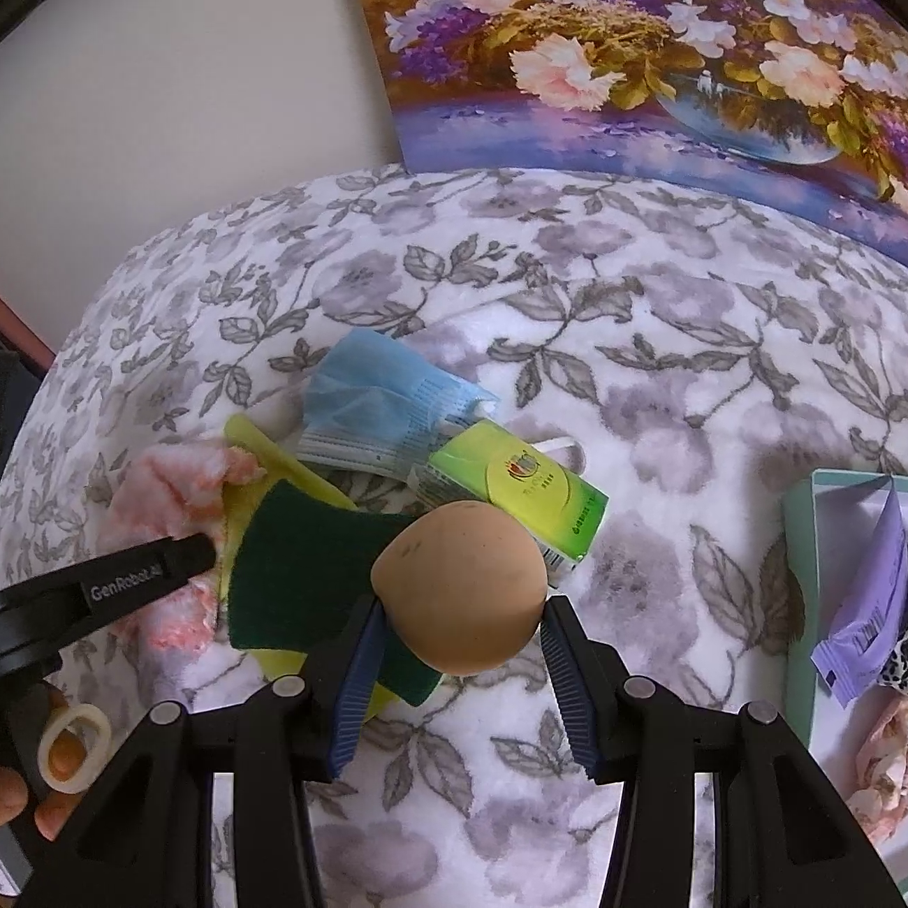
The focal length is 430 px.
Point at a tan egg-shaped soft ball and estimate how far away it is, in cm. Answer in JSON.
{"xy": [459, 584], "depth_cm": 10.9}
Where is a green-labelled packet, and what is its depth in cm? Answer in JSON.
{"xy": [487, 464], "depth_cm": 15.1}
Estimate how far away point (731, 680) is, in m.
0.141
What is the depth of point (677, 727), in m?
0.062
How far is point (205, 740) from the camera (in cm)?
6.1
